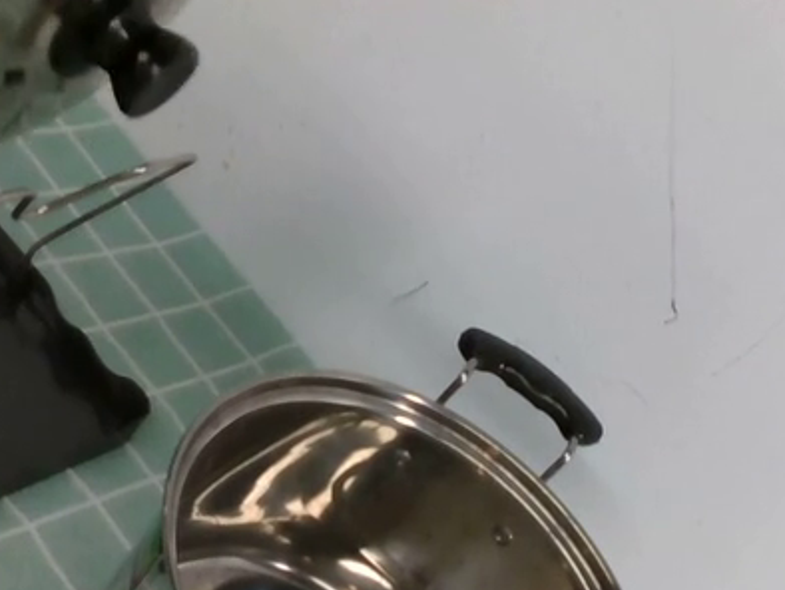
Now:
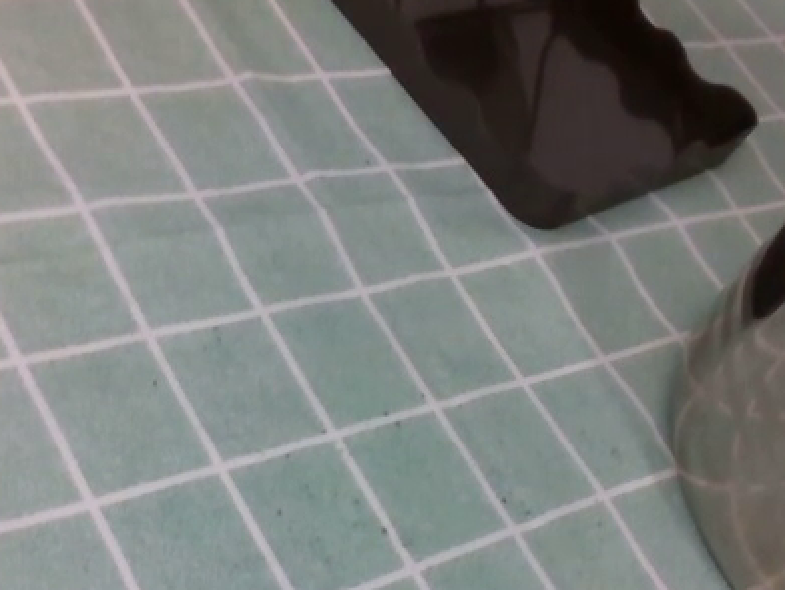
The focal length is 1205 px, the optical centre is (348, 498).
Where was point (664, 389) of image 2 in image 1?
out of view
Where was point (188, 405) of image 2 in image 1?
out of view
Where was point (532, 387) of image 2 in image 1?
out of view
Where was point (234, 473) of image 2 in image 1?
out of view
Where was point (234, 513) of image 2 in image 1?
out of view
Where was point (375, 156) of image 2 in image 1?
out of view
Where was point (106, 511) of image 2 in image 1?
out of view
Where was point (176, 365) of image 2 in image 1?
out of view
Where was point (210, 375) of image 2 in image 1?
out of view
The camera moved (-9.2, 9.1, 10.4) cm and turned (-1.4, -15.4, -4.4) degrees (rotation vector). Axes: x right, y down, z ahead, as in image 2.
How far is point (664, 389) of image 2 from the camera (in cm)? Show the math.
Match in image 1: out of view, so can't triangulate
Depth by eye ~ 42.3 cm
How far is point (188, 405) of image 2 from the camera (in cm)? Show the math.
Match in image 1: out of view, so can't triangulate
Depth by eye ~ 34.2 cm
